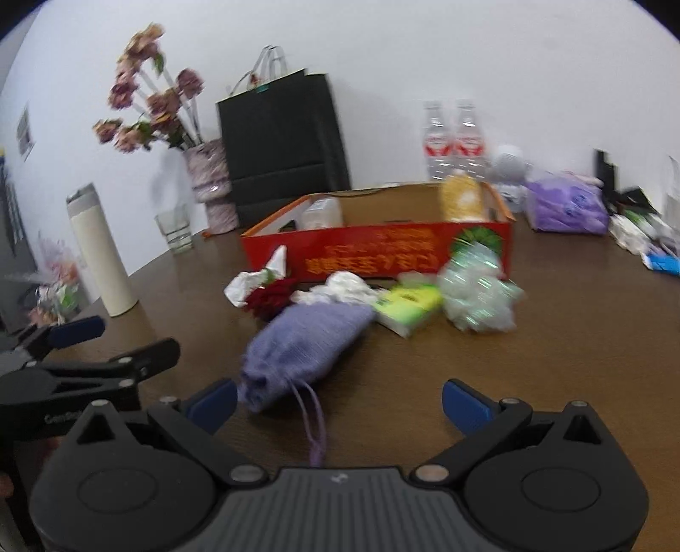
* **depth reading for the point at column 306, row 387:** 24 cm
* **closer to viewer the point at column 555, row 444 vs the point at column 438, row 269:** The point at column 555, row 444
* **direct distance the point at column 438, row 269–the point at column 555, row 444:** 30 cm
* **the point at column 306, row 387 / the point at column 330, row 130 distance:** 55 cm
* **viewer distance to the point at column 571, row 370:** 19 cm
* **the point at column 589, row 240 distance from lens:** 37 cm
